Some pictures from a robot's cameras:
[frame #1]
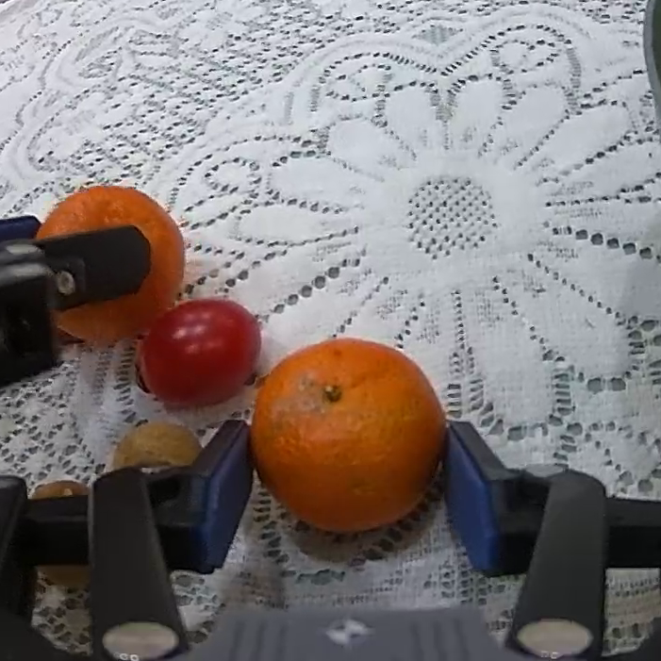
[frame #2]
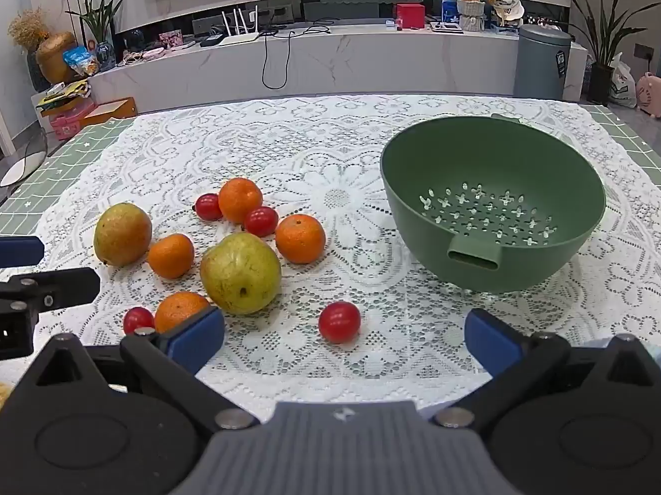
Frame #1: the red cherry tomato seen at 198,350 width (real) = 1.4 inches
